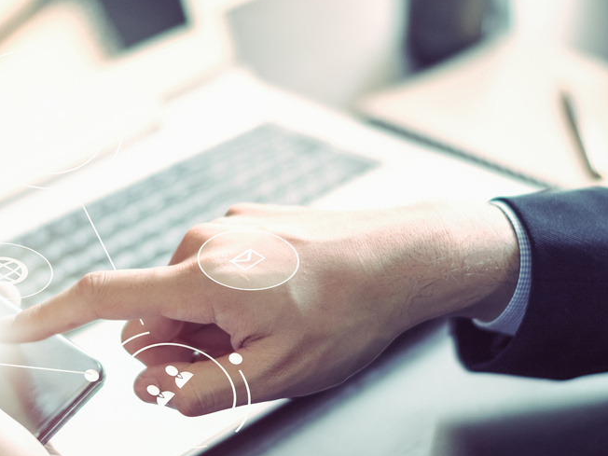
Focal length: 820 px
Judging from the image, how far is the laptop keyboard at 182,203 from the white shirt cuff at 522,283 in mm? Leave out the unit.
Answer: 160
